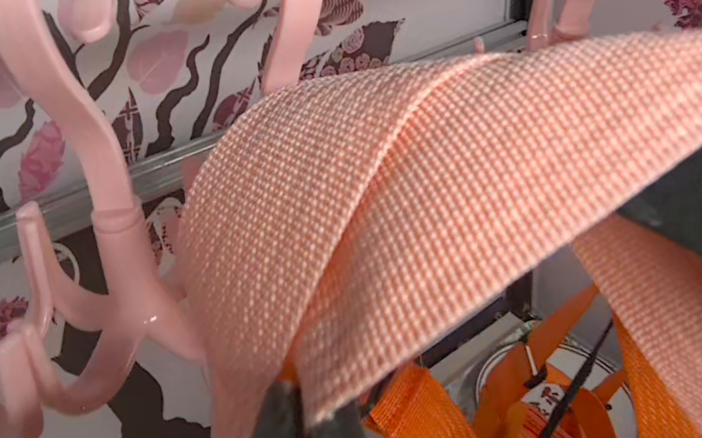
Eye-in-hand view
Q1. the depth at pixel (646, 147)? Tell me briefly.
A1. Around 91 mm.

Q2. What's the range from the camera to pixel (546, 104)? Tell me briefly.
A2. Estimated at 95 mm.

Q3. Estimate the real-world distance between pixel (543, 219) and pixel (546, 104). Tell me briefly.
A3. ~17 mm

